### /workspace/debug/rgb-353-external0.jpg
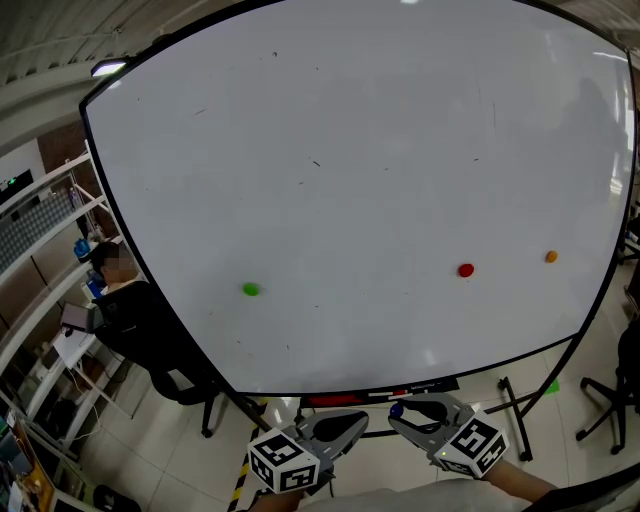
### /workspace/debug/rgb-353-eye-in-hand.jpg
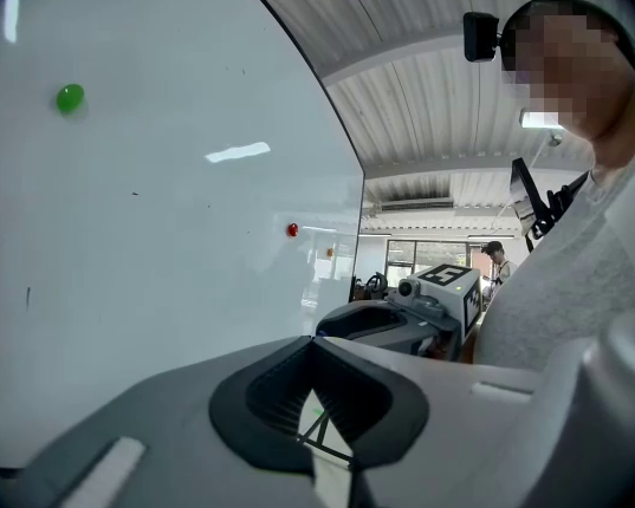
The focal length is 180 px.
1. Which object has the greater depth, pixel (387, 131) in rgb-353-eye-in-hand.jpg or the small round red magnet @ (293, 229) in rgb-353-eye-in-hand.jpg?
Pixel (387, 131) in rgb-353-eye-in-hand.jpg
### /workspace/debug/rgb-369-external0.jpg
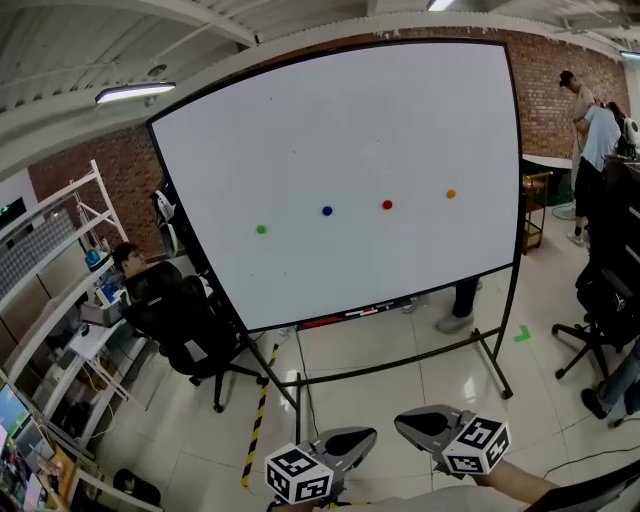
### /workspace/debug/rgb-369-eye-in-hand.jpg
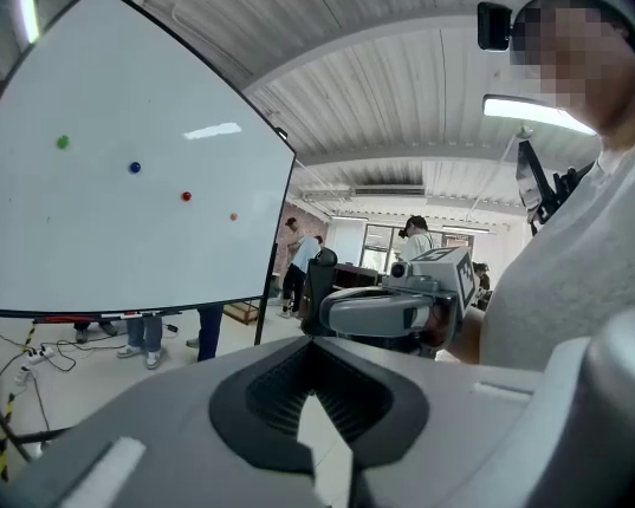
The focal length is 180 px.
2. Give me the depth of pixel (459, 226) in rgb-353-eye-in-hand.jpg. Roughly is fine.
Roughly 471 centimeters
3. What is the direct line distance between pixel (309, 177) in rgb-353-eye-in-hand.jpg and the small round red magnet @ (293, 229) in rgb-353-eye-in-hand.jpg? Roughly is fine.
Roughly 16 centimeters
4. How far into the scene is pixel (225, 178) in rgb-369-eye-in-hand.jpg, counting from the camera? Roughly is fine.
Roughly 64 centimeters
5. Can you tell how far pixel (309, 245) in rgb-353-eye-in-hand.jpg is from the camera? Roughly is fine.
Roughly 48 centimeters
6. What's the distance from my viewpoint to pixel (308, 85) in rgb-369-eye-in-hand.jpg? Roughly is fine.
Roughly 156 centimeters
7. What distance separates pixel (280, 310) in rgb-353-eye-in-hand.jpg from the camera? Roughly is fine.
Roughly 39 centimeters
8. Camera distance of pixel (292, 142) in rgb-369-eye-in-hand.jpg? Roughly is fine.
Roughly 282 centimeters
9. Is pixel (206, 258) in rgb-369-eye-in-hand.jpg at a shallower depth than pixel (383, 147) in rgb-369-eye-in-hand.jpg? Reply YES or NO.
YES
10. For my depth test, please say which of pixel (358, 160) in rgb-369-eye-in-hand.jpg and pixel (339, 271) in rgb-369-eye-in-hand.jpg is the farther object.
Pixel (358, 160) in rgb-369-eye-in-hand.jpg
